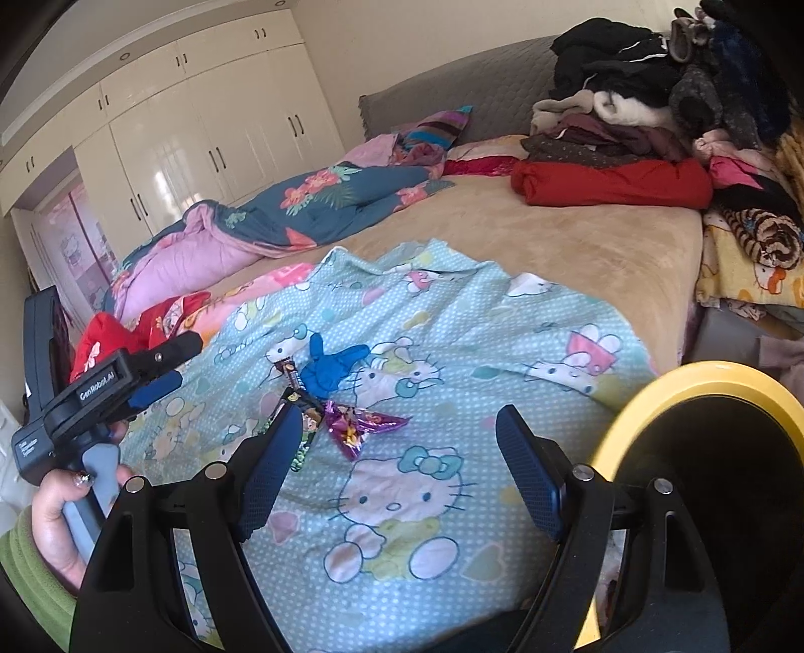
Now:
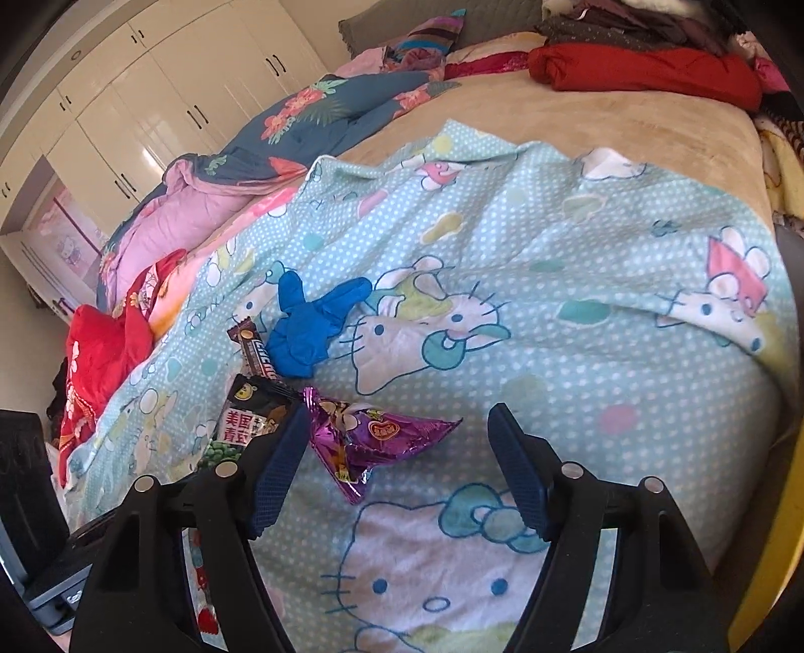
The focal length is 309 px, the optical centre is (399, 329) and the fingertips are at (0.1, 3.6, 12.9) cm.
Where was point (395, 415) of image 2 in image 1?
[379, 414]
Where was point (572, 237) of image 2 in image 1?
[488, 332]
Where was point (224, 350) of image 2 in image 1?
[256, 378]
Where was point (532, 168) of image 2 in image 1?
[478, 285]
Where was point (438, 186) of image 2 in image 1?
[418, 290]
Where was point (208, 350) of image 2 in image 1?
[241, 376]
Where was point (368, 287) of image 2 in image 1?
[367, 351]
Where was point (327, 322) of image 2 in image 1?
[341, 367]
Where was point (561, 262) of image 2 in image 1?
[478, 347]
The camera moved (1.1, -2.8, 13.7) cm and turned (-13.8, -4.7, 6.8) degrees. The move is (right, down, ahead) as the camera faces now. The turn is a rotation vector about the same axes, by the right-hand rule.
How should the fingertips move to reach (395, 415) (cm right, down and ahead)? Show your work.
In image 1: (379, 414)
Lens distortion: small
With the camera's turn undone = (379, 414) rotated by (13.8, 4.7, -6.8) degrees = (410, 338)
Parallax in y = 338 - 415 = -77 px
Pixels from centre = 338 - 329 = 9 px
Depth = (focal length * move down - pixels from centre * move ahead) / parallax = (309 * (-2.8) - 9 * 13.7) / (-77) = (-865.2 - 123.3) / (-77) = -988.5 / (-77) = 12.8 cm
Right of the camera = (x - centre x) * depth / focal length = (395 - 399) * 12.8 / 309 = -0.2 cm
Down from the camera = (y - centre y) * depth / focal length = (415 - 329) * 12.8 / 309 = 3.6 cm
From the fingertips = (right, down, depth) - fingertips = (-0.2, 3.6, 12.8) - (0.1, 3.6, 12.9) = (-0.3, 0.0, -0.1) cm
Would closing now pinch that exact spot? yes
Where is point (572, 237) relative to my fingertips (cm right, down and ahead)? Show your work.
In image 1: (488, 332)
Lens distortion: too large to triangulate
Estimated depth ~ 15.3 cm
Right of the camera ~ 10.0 cm
Down from the camera ~ -5.3 cm
From the fingertips = (right, down, depth) - fingertips = (10.0, -5.3, 15.3) - (0.1, 3.6, 12.9) = (9.9, -8.9, 2.4) cm
Would closing now pinch that exact spot? no
